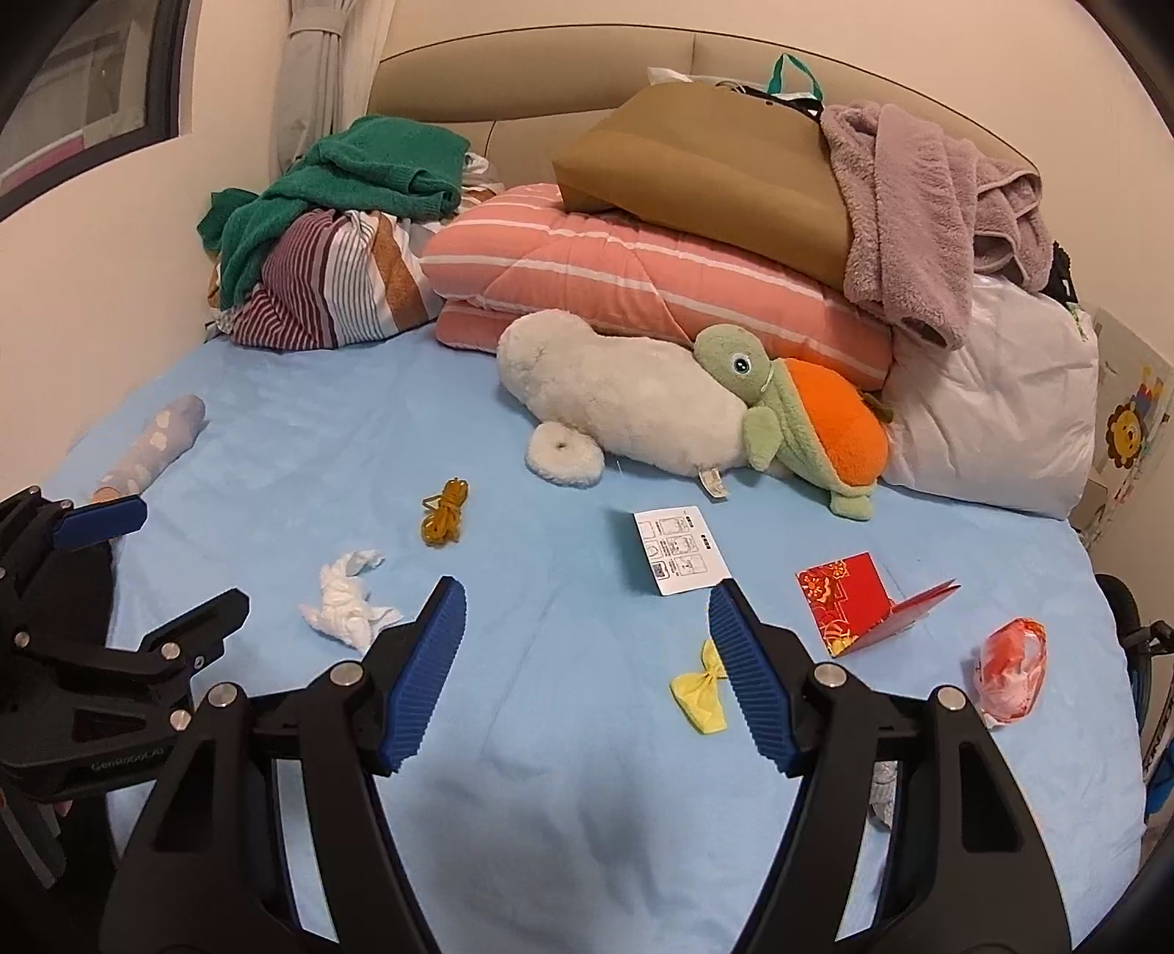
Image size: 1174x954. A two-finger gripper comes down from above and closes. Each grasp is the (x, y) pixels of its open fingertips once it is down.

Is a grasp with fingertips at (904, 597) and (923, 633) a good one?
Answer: Yes

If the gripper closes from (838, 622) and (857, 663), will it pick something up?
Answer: No

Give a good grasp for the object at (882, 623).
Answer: [[905, 595], [914, 638]]

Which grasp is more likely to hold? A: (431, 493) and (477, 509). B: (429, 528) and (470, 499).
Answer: A

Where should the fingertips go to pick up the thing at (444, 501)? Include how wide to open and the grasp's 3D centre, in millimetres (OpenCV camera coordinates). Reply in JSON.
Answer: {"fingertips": [[426, 507], [475, 522]], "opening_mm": 50, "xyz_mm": [-117, 36, 378]}

